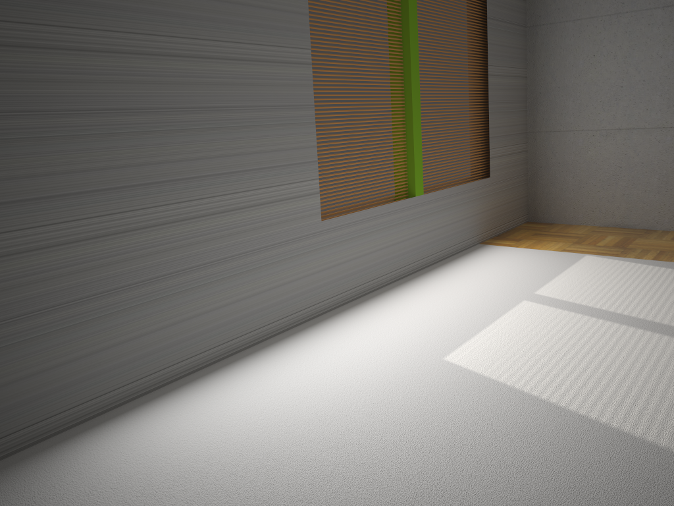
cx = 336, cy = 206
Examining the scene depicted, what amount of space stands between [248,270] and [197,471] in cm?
139

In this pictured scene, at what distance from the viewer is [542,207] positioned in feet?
23.0

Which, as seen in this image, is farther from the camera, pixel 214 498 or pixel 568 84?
pixel 568 84

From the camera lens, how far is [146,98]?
294 cm

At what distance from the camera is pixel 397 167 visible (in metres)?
4.92

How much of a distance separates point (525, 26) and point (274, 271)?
4.73 meters

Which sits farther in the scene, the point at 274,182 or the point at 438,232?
the point at 438,232

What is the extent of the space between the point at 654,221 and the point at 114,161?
5674 mm

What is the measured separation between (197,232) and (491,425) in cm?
180

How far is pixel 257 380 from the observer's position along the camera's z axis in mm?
3115

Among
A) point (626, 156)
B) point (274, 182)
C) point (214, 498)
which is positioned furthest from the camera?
point (626, 156)

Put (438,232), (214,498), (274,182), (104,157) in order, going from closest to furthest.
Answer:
(214,498) < (104,157) < (274,182) < (438,232)

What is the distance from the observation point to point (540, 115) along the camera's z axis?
6856 millimetres

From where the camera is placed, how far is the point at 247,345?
3.56 metres

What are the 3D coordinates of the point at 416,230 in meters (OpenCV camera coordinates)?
(0.69, 0.21, 5.07)

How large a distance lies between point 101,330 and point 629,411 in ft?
8.10

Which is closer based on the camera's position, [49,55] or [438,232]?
[49,55]

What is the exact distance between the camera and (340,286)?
4.26 meters

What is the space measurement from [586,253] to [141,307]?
162 inches

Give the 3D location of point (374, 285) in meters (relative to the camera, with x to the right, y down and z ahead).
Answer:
(0.30, 0.63, 4.61)

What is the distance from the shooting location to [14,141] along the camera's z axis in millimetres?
2463

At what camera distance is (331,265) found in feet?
13.7

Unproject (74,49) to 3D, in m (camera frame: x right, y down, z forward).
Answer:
(-1.19, -0.71, 2.64)
